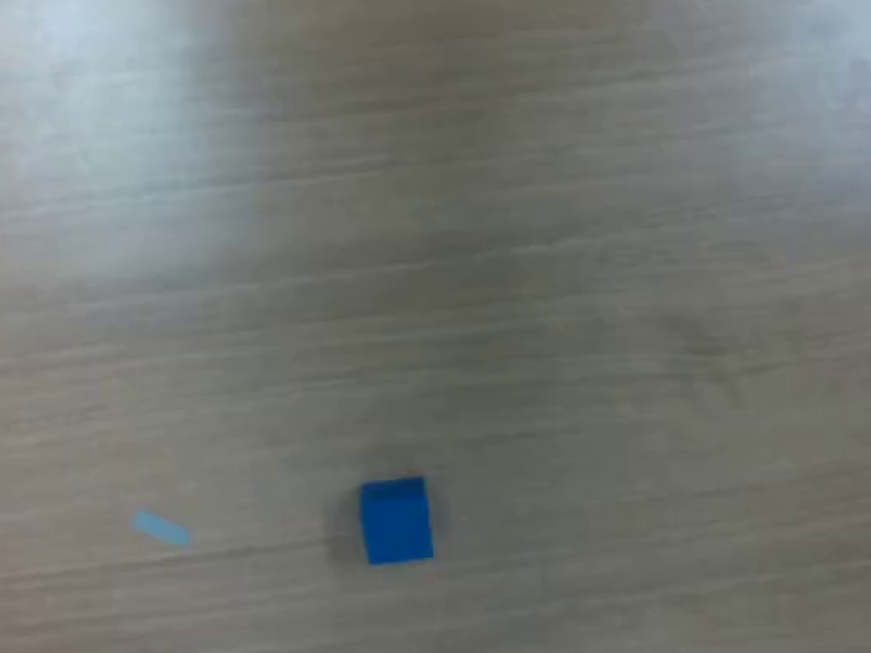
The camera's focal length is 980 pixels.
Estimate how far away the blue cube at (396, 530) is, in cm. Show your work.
True size ≈ 3.2 cm
Opposite edges: (390, 480), (401, 561)
Size in the image = √((401 - 390)² + (561 - 480)²) = 82 px
Distance = focal length · true size / size in the image = 980 · 3.2 / 82 = 38.2 cm
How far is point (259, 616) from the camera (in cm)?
40.2
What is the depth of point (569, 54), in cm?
36.7
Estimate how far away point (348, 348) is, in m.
0.384
